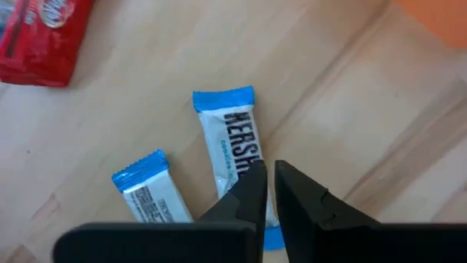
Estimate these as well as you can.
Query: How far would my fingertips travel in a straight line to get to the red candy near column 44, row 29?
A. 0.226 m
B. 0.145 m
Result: B
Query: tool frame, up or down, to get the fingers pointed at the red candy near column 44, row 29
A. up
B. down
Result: A
